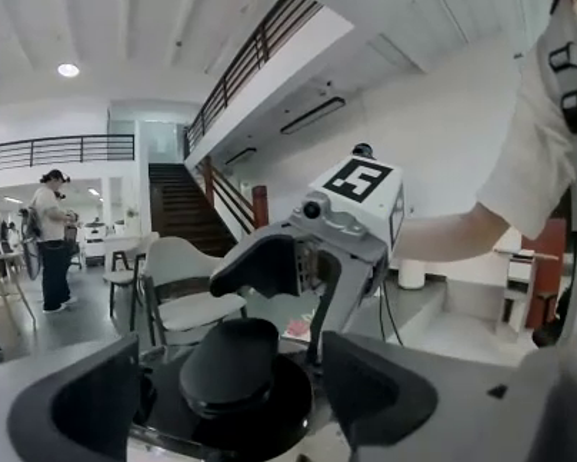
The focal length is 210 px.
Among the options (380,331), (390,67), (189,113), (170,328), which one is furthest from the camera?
(189,113)

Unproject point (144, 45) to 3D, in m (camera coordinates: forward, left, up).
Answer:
(3.670, 3.302, 4.876)

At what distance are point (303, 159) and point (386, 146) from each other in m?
1.486

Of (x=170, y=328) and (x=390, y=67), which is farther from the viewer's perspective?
(x=390, y=67)

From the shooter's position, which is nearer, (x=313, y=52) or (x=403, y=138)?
(x=313, y=52)

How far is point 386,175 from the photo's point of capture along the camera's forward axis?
207 millimetres

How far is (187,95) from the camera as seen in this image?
541.5 cm

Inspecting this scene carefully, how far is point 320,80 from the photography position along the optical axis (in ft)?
8.383

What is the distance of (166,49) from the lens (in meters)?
4.102

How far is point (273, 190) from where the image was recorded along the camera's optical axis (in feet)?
14.826

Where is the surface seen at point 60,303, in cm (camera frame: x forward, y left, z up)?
(154.0, 256.5, -88.5)

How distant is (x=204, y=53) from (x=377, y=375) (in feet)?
23.551

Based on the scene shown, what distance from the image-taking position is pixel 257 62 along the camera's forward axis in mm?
2627

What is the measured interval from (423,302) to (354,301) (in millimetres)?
2303

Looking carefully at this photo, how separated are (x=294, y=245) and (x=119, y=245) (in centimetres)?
225.0

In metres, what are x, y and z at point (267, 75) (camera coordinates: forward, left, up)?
(2.294, 0.158, 1.874)

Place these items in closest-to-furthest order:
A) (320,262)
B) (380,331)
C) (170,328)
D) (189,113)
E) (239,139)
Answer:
(320,262)
(170,328)
(380,331)
(239,139)
(189,113)

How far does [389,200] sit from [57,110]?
7.315m

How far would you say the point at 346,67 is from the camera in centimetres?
231.4

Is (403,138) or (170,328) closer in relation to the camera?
(170,328)

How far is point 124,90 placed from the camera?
4.245 m

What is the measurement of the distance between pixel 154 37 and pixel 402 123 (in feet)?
18.977

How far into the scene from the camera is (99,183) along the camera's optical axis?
421.0 centimetres
